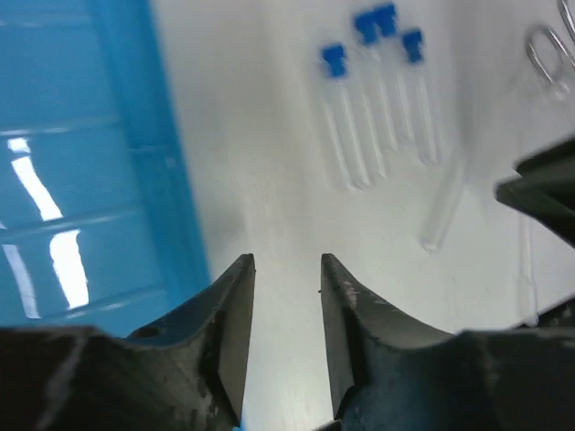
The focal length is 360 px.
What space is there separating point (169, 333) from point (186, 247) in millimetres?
113

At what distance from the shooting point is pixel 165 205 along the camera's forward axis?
176 mm

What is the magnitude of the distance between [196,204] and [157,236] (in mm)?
25

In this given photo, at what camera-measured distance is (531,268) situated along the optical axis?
11.78 inches

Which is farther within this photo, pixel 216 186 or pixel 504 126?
pixel 504 126

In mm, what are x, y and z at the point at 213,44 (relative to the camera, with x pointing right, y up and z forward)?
(-37, 86, 178)

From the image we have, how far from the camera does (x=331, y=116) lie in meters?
0.208

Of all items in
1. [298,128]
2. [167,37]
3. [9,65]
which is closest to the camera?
[9,65]

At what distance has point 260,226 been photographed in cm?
20.1

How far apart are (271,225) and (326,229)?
0.036 metres

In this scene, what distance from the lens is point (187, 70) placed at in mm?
175

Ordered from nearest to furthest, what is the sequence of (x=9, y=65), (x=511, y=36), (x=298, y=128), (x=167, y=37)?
(x=9, y=65)
(x=167, y=37)
(x=298, y=128)
(x=511, y=36)

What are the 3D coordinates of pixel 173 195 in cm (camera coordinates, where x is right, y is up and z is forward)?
(-5.6, 1.0, 17.7)

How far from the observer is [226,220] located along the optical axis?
193 millimetres

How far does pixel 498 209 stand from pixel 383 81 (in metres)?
0.142

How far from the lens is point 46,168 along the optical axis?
15.2 centimetres

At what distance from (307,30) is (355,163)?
80 millimetres

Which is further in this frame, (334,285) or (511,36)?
(511,36)

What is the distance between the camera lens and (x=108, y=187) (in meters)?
0.163

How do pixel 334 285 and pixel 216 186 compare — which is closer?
pixel 334 285

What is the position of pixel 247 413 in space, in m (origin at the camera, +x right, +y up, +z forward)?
(-0.024, -0.119, 0.214)

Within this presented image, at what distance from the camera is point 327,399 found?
23.5 cm
